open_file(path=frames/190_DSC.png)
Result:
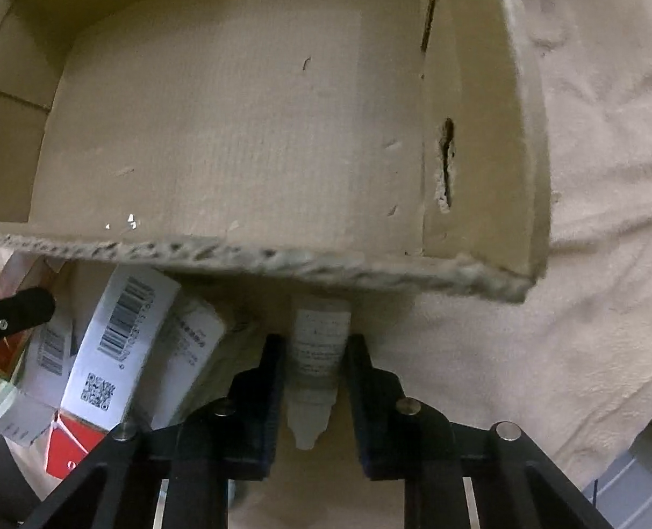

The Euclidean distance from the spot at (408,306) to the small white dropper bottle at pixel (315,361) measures 40 millimeters.
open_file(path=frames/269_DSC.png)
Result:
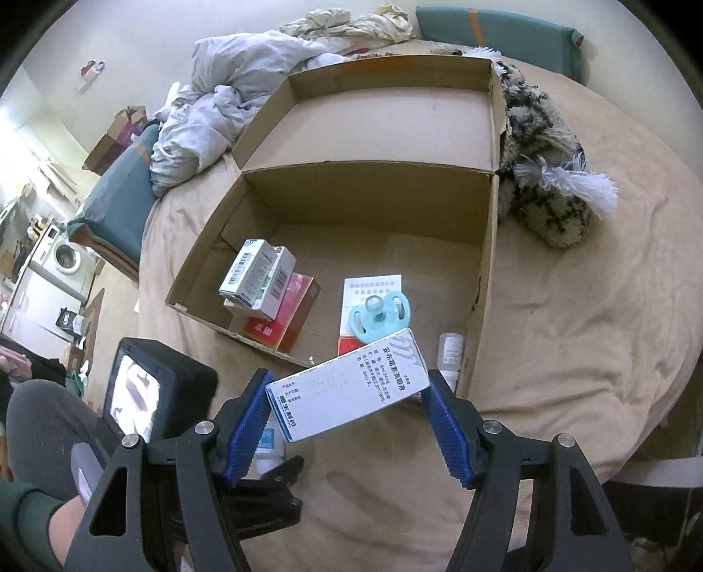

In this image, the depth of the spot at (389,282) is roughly 232 millimeters.
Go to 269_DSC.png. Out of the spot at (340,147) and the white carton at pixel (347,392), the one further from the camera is the spot at (340,147).
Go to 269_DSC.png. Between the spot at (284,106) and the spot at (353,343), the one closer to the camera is the spot at (353,343).
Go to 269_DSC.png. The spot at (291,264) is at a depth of 263 millimeters.
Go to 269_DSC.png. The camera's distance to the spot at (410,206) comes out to 238 millimeters.
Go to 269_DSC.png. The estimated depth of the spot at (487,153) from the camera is 180 millimeters.
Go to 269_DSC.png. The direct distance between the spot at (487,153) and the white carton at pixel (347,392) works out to 212 millimeters.
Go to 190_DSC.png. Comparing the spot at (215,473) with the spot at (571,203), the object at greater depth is the spot at (571,203).
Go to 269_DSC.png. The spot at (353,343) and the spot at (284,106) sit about 306 millimeters from each other.
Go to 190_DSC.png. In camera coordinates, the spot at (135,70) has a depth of 123 millimeters.
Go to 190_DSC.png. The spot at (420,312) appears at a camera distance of 119 millimeters.
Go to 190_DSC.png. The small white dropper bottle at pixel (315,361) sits 109 millimeters from the camera.
